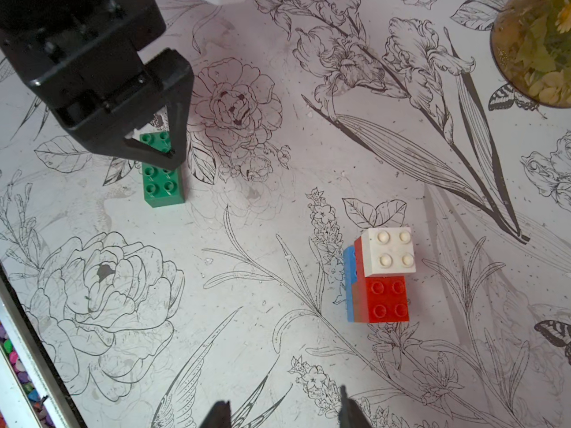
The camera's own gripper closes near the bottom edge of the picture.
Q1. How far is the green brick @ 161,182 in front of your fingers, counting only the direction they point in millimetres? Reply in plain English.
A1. 209 mm ahead.

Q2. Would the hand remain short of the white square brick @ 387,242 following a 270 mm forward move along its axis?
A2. no

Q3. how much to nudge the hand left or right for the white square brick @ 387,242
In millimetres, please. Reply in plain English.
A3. 72 mm right to line up with the white square brick @ 387,242.

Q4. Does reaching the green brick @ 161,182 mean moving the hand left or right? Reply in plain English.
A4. Should be left.

